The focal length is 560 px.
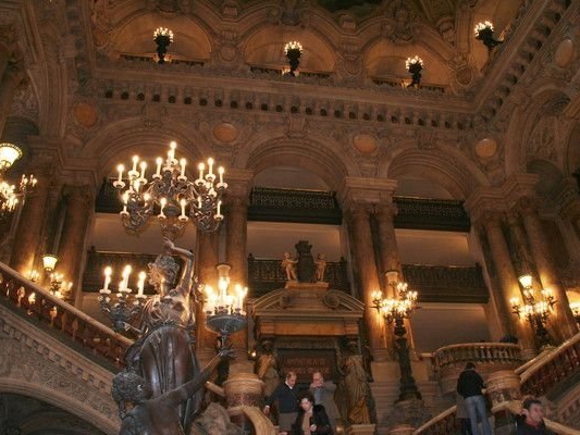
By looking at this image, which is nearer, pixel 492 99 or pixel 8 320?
pixel 8 320

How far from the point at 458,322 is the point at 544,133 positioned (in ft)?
20.7

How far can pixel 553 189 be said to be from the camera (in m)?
17.5

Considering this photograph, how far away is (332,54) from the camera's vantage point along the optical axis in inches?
705

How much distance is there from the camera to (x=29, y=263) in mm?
11739

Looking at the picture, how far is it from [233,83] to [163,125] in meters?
2.32

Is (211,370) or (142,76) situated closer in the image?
(211,370)

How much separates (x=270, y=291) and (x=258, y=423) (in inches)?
260

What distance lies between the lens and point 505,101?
52.9 feet

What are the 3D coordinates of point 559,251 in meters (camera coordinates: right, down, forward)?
(8.28, 1.05, 16.97)

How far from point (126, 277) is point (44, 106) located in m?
9.76

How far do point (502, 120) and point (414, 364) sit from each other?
26.3 feet

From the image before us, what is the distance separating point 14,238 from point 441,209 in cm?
1176

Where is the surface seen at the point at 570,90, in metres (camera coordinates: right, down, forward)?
(6.92, -3.12, 13.63)

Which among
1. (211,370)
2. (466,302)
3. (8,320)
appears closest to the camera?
(211,370)

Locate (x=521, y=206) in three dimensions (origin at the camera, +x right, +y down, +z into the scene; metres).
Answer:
(6.50, -0.32, 15.52)

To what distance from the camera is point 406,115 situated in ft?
55.4

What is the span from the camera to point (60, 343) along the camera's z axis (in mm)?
7887

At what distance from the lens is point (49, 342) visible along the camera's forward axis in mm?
7889

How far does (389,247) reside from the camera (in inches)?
583

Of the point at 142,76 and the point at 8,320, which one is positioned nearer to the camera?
the point at 8,320

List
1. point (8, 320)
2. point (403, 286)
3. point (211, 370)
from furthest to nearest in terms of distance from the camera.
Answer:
point (403, 286) → point (8, 320) → point (211, 370)

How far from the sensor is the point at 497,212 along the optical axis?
1605 cm
